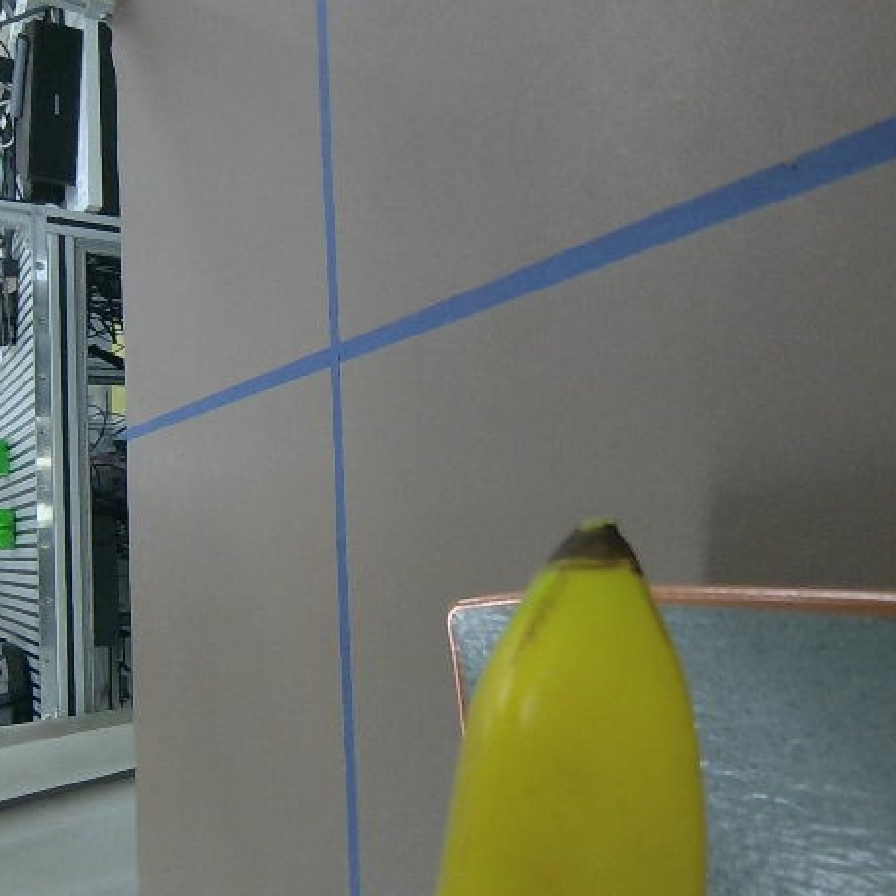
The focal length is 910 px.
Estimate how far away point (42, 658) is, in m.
1.285
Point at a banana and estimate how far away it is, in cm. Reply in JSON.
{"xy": [578, 822], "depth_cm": 12.7}
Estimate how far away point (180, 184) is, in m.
0.657
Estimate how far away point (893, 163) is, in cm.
21.9
